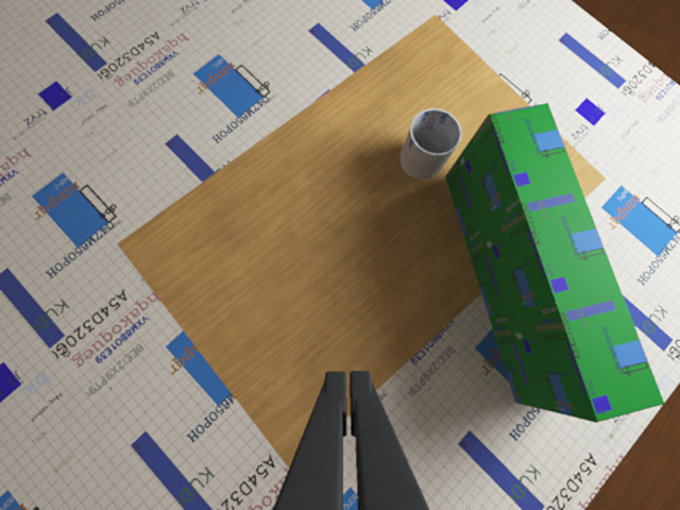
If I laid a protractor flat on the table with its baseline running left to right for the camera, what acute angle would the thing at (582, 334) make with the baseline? 77°
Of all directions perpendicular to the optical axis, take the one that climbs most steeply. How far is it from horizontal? 14°
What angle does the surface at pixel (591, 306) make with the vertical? 90°
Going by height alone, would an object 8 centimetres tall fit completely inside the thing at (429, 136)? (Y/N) N
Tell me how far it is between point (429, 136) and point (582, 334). 24 centimetres
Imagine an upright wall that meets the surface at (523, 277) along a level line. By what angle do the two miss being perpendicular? 90°
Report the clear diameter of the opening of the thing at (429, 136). 4 centimetres
